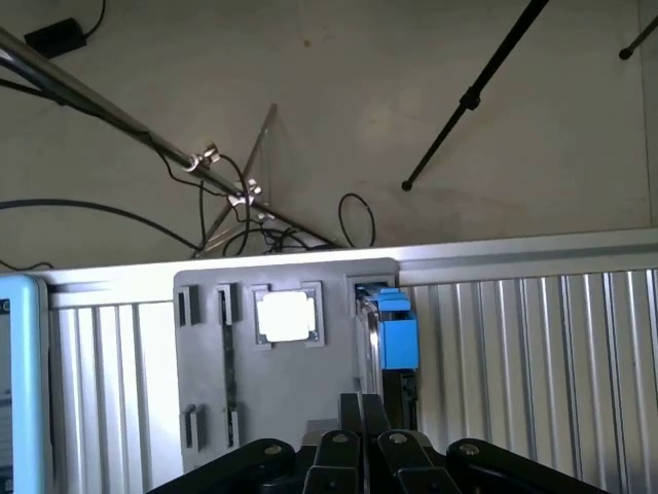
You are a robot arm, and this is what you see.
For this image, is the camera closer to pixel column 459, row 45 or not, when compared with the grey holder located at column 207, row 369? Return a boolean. False
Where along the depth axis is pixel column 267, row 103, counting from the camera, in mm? ~1235mm.
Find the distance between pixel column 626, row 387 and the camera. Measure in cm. ~36.8cm.
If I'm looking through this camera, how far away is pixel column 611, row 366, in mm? ~369mm.
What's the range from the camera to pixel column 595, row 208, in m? ~1.203m.
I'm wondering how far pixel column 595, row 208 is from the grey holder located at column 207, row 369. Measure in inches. ~49.6in.
